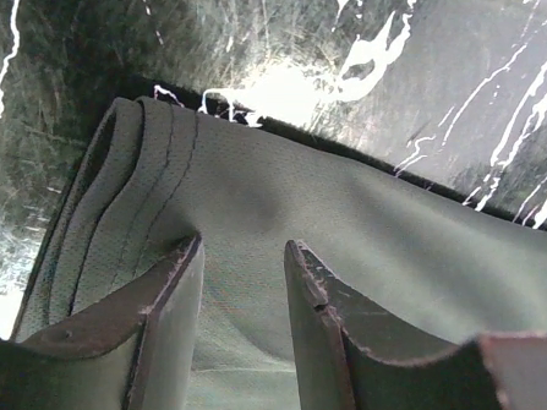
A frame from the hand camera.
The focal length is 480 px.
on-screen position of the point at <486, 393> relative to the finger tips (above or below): Below
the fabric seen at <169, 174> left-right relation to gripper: Left
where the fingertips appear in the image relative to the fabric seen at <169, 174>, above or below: Below
